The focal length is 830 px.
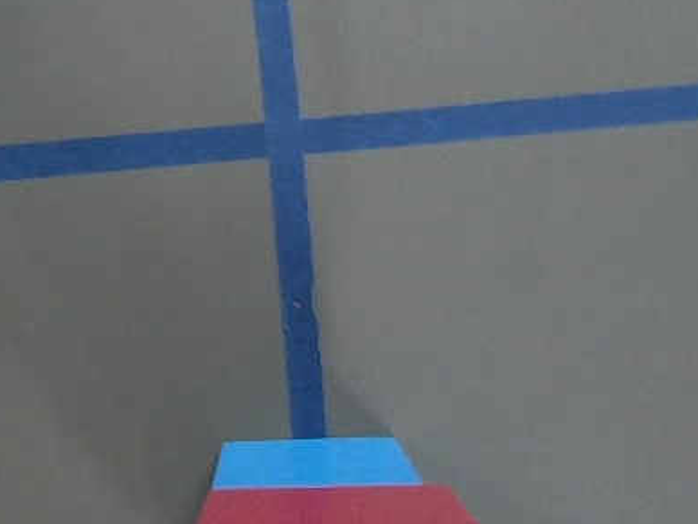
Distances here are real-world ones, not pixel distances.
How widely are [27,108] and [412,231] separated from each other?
0.115 m

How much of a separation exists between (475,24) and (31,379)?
0.528 ft

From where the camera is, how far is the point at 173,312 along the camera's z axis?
23.5cm

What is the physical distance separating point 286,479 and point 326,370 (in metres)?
0.044

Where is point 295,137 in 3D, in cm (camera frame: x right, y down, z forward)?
(-1.5, -3.5, 23.4)

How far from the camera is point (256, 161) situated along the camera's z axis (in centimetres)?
23.4

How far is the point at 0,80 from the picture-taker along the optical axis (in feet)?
0.748

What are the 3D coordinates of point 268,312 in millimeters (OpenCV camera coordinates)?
(-23, 14, 236)

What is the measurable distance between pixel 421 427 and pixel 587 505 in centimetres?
5.1

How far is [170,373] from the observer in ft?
0.772

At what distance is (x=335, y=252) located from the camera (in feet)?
0.777

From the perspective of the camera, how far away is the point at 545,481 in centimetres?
24.4

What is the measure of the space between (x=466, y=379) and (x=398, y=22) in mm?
102

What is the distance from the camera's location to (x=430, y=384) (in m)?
0.240

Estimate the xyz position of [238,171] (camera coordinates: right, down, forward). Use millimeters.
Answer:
(-31, -25, 234)

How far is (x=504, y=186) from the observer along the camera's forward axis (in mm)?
239

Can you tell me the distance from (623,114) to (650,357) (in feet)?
0.225

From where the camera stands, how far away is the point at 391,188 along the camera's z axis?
0.237 m
